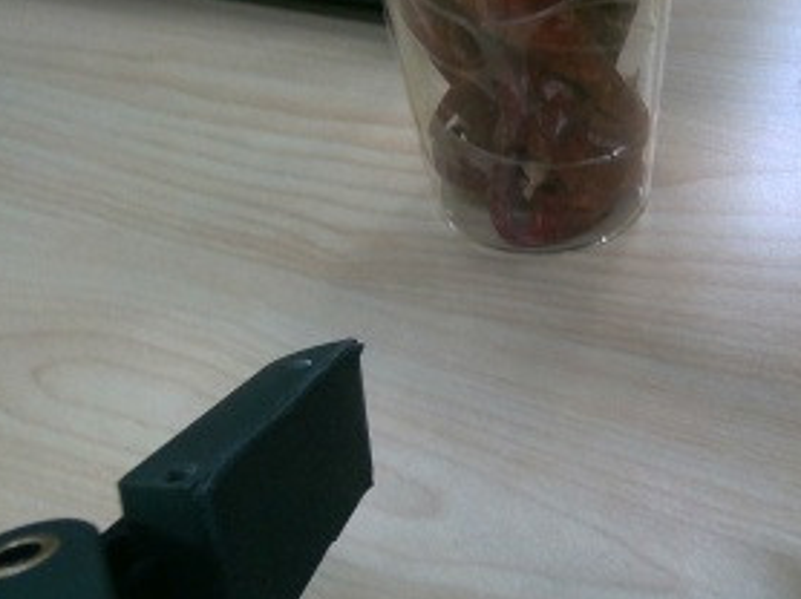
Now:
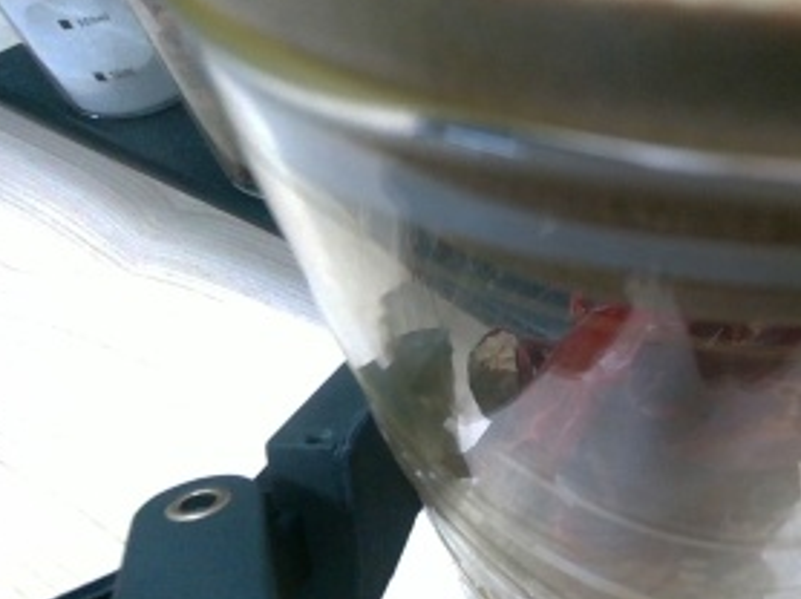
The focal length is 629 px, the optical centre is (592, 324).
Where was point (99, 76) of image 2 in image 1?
out of view
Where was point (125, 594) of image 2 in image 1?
on the gripper
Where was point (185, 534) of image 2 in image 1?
on the gripper
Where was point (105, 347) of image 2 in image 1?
out of view
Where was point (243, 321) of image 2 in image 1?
[41, 13]
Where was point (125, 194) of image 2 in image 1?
out of view
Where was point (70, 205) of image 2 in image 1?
out of view
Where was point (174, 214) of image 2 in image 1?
out of view
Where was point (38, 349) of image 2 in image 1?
out of view
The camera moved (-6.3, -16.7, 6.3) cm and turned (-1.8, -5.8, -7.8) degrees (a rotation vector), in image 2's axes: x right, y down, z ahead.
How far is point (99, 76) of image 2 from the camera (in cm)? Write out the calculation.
Match in image 1: out of view, so can't triangulate
Estimated depth ≈ 25.3 cm
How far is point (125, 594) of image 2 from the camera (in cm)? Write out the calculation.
Match in image 1: it moves with the camera, so can't triangulate
Estimated depth ≈ 5.2 cm
